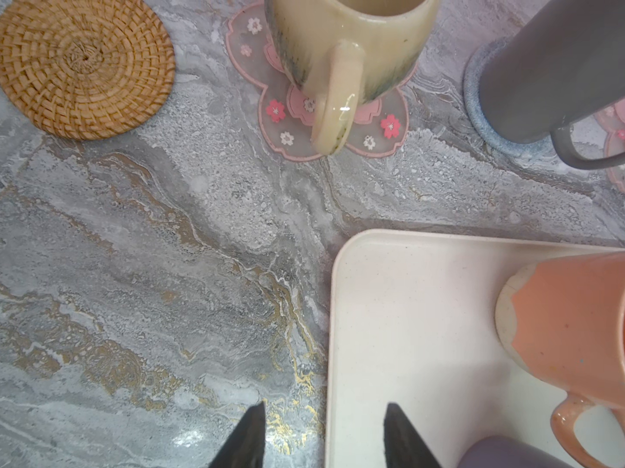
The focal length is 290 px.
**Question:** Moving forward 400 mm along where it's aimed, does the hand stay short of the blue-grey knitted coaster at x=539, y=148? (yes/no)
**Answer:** No.

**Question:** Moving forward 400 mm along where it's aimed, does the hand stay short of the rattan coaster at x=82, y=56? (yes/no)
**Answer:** No.

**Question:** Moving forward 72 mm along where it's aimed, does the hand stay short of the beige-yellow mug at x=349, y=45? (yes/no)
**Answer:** Yes.

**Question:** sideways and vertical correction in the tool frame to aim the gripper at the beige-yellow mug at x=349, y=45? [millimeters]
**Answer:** right: 15, up: 110

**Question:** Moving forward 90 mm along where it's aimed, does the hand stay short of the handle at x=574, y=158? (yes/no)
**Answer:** Yes.

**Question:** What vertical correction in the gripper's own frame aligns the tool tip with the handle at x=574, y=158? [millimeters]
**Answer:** up: 50

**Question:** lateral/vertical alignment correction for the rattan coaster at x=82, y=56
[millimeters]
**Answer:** left: 160, up: 111

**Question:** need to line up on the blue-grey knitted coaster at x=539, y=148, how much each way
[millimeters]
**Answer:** right: 194, up: 51

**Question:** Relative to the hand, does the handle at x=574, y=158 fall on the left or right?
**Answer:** right

